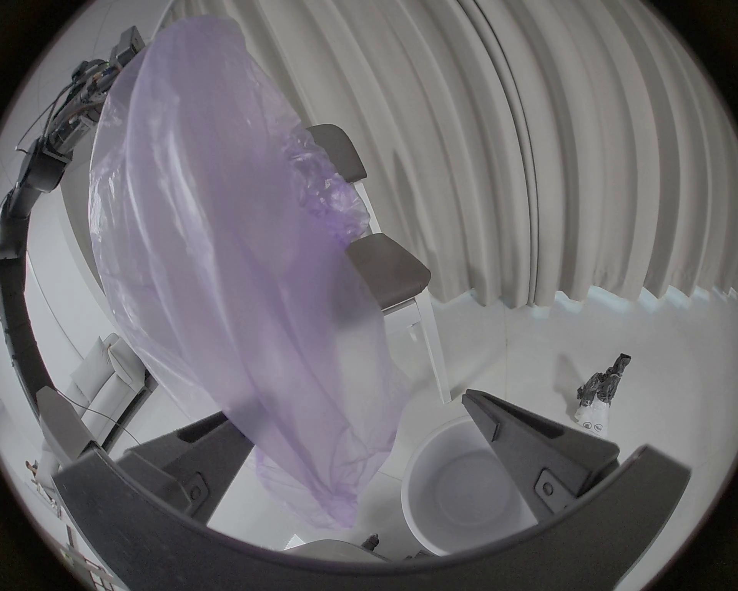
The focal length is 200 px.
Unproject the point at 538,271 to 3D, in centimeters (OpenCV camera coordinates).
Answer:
(58.8, -8.3, 55.1)

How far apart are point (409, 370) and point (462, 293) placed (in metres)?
0.44

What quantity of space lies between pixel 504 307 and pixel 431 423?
53.7 centimetres

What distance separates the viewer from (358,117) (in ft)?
1.94

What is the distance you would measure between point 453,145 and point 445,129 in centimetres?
6.5

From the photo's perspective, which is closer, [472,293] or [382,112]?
[382,112]

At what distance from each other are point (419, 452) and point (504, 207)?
0.70 metres

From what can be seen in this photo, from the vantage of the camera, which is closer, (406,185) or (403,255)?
(403,255)

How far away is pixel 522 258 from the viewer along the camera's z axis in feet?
1.80

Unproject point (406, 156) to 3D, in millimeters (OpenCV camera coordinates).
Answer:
(125, -445, 555)

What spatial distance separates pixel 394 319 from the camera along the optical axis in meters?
0.34

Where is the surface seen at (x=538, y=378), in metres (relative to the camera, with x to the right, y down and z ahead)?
(0.503, 0.243, 0.447)

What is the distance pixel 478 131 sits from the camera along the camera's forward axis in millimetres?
448

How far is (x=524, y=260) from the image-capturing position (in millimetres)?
549

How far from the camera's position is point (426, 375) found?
629 mm

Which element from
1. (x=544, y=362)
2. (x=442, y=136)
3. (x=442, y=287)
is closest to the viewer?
(x=544, y=362)

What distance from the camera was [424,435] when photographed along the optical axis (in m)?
0.47

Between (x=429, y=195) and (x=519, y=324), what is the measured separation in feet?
1.87

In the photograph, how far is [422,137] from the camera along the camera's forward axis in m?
0.53

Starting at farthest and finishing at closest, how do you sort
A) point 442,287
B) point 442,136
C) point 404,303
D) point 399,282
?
point 442,287
point 442,136
point 404,303
point 399,282

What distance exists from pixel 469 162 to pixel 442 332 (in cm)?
60.5

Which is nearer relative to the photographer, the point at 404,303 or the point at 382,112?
the point at 404,303

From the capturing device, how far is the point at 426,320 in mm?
356
